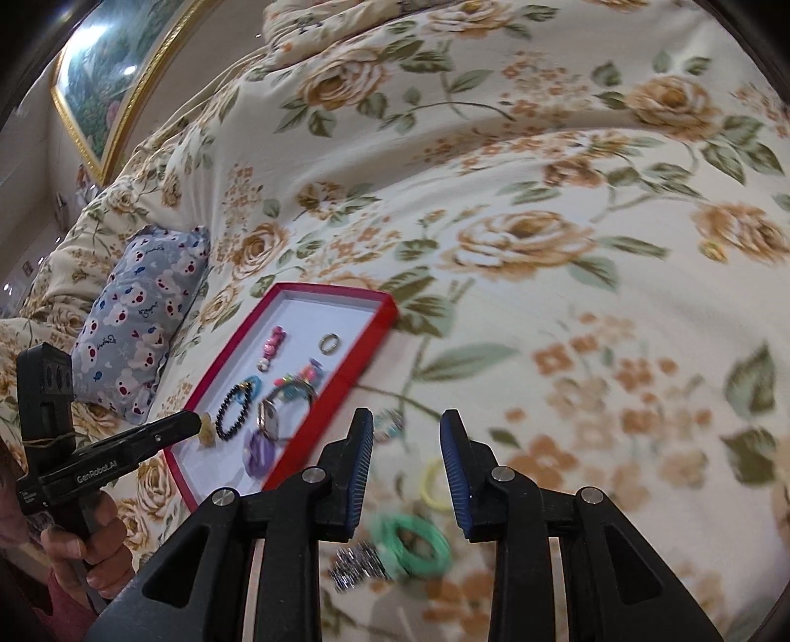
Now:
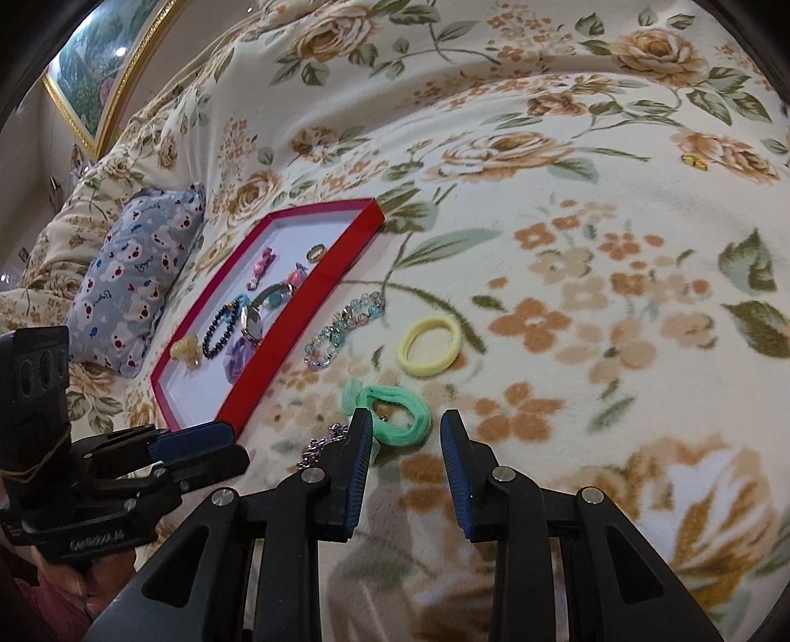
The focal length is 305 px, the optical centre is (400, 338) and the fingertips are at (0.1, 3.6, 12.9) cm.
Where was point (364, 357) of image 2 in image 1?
[387, 482]
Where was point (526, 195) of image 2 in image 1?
[546, 304]
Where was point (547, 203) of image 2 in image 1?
[567, 317]
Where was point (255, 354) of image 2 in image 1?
[276, 460]
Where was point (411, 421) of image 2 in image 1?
[434, 553]
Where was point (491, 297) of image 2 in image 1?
[508, 430]
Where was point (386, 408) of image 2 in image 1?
[409, 536]
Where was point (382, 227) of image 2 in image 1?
[397, 322]
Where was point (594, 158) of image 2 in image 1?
[615, 258]
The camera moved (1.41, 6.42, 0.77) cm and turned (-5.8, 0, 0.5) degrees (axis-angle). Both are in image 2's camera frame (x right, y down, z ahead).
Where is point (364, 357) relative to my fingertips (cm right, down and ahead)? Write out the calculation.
Same point in image 1: (387, 482)
Lens distortion: too large to triangulate
Depth by eye: about 18.9 cm
Right of the camera = (x - centre x) * depth / focal length = (364 - 400) * 18.9 / 305 = -2.2 cm
Down from the camera = (y - centre y) * depth / focal length = (357 - 338) * 18.9 / 305 = 1.2 cm
Offset = (right, down, depth) - fingertips = (-2.2, 1.2, 18.9) - (0.1, 3.6, 12.9) = (-2.3, -2.4, 6.0) cm
Between the fingers? no
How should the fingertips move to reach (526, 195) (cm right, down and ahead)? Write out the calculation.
Same point in image 1: (546, 304)
Lens distortion: too large to triangulate
Depth by eye: about 20.8 cm
Right of the camera: about 9.9 cm
Down from the camera: about -11.4 cm
Offset = (right, down, depth) - fingertips = (9.9, -11.4, 20.8) - (0.1, 3.6, 12.9) = (9.8, -15.0, 7.9) cm
Between the fingers? no
